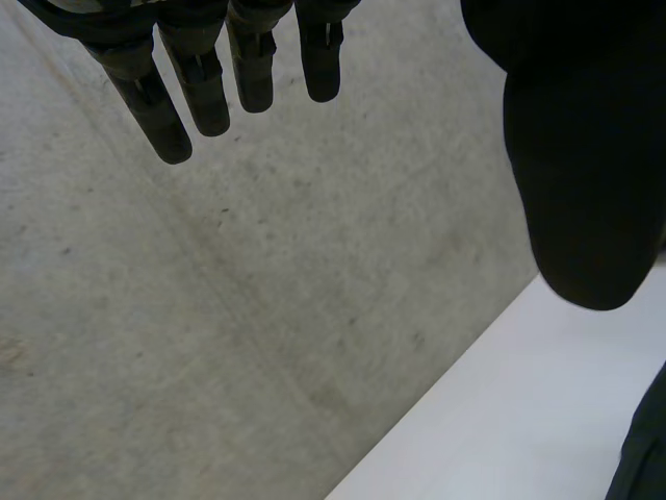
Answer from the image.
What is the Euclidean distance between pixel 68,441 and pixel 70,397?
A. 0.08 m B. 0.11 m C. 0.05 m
C
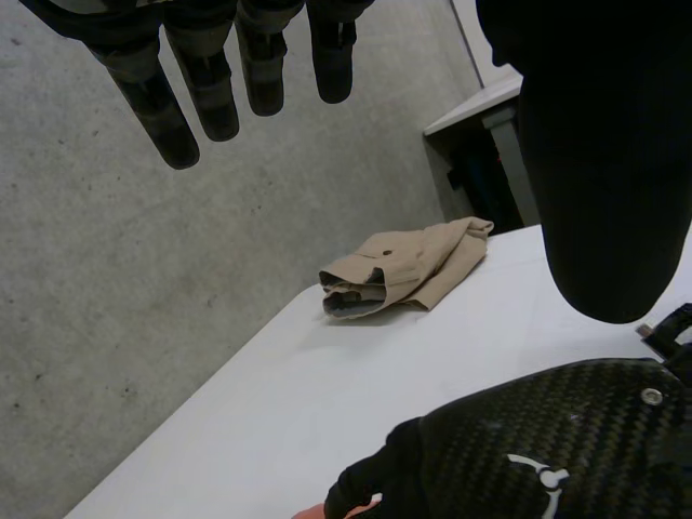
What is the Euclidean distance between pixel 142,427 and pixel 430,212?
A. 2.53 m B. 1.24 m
B
